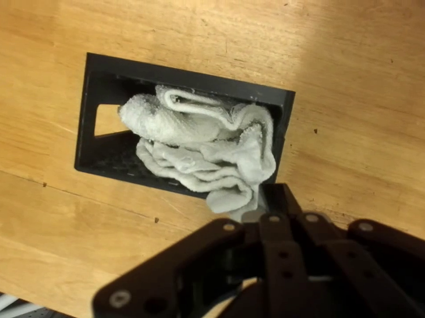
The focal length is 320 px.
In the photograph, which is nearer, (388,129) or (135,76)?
(135,76)

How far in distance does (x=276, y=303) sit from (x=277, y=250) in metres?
0.025

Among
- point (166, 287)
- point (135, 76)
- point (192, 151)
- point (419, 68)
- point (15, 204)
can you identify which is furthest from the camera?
point (15, 204)

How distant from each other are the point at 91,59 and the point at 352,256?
18.7cm

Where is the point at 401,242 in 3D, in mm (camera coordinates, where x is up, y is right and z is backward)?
(-29, 64, -110)

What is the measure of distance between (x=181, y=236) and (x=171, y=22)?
226mm

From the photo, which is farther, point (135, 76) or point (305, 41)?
point (305, 41)

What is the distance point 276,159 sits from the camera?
0.207 m

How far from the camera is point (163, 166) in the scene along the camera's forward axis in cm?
23.1

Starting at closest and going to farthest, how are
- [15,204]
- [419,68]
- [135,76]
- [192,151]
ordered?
1. [135,76]
2. [192,151]
3. [419,68]
4. [15,204]

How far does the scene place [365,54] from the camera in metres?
0.310

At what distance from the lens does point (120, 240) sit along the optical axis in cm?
36.9

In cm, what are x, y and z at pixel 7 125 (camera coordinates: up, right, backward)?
(3.8, -22.8, -36.4)

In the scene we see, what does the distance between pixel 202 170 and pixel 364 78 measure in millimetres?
205

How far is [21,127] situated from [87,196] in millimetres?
105

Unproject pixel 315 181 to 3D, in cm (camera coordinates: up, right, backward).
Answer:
(-2.4, 10.7, -33.4)

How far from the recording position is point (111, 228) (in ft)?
1.207

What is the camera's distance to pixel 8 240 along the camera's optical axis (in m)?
0.386

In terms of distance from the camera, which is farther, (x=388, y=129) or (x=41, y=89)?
(x=41, y=89)

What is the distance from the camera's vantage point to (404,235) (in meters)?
0.115

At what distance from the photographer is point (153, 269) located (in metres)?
0.097

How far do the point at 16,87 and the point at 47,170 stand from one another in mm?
95

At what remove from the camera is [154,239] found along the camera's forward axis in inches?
14.33
